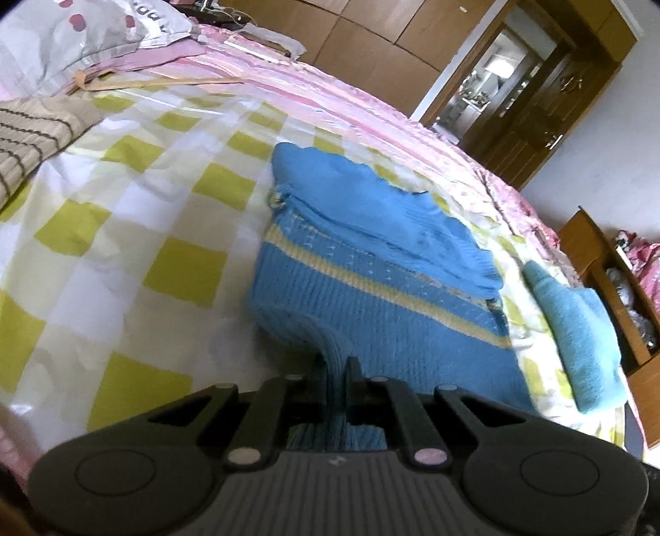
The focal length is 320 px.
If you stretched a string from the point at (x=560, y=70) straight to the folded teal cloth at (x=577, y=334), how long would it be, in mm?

3176 mm

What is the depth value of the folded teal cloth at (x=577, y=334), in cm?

41.5 cm

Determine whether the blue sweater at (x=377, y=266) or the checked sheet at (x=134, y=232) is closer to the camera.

The checked sheet

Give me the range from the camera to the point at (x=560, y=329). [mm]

441 mm

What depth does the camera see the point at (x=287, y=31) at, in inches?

67.9 in

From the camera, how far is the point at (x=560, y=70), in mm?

2007 mm

